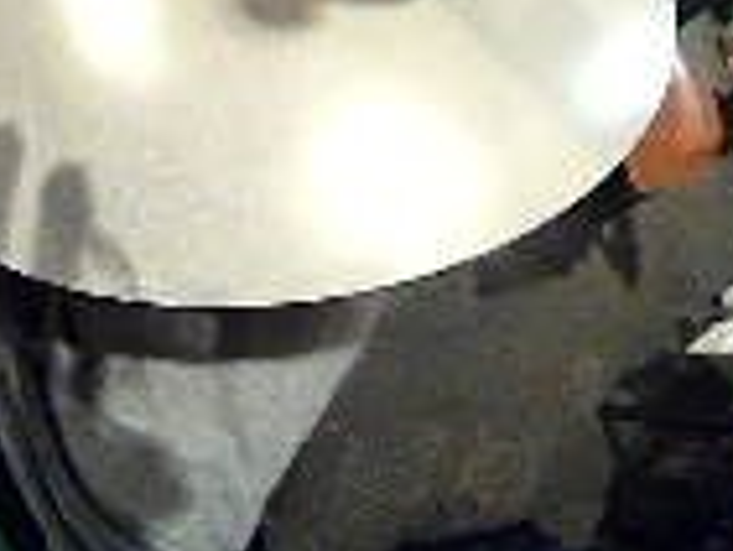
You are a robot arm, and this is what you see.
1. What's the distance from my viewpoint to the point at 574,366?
Maybe 92.0 centimetres.
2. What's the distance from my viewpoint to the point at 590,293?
Maybe 94.5 centimetres.
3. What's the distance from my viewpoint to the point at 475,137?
Maybe 16.7 centimetres.
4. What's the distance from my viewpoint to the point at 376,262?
Maybe 14.9 centimetres.
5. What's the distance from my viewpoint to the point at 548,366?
Maybe 90.3 centimetres.
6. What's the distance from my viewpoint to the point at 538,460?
Maybe 88.0 centimetres.
